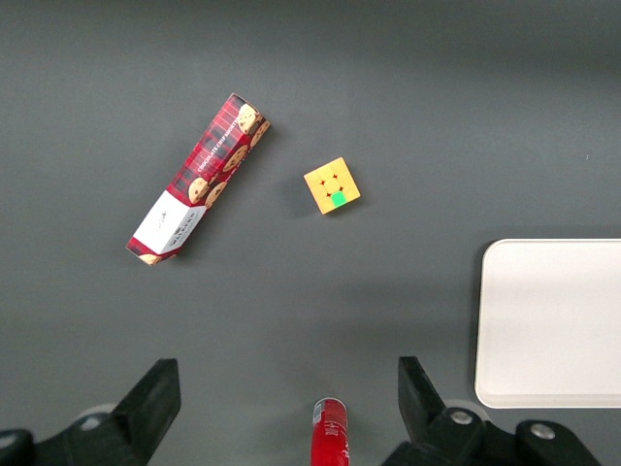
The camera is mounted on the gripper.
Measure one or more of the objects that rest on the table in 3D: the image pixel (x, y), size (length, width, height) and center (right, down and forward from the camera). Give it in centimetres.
- red cookie box: [228, 140]; [23.1, 5.2, 8.8]; [-14.1, -6.5, 49.9] cm

